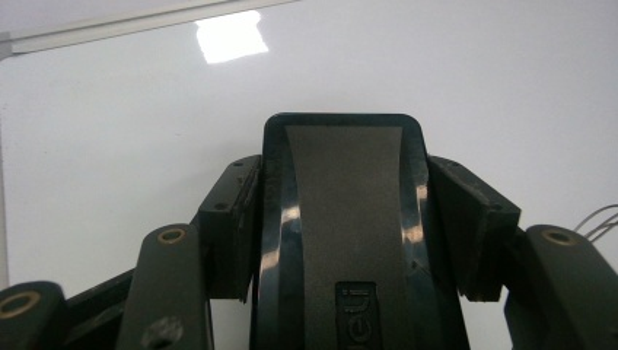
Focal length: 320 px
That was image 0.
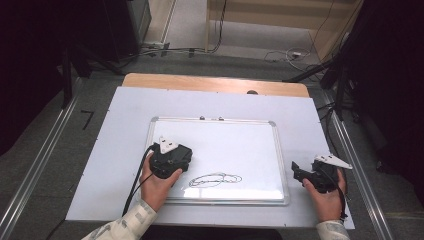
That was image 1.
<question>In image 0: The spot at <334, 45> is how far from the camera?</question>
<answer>approx. 7.7 in</answer>
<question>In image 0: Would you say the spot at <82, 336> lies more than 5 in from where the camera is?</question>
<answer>no</answer>
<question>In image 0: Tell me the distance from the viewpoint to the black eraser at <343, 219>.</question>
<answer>approx. 3.3 in</answer>
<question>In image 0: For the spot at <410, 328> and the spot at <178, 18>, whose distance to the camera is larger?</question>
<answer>the spot at <178, 18></answer>
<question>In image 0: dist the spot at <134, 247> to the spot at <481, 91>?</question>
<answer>approx. 8.0 in</answer>
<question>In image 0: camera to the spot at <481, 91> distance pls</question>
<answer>approx. 7.6 in</answer>
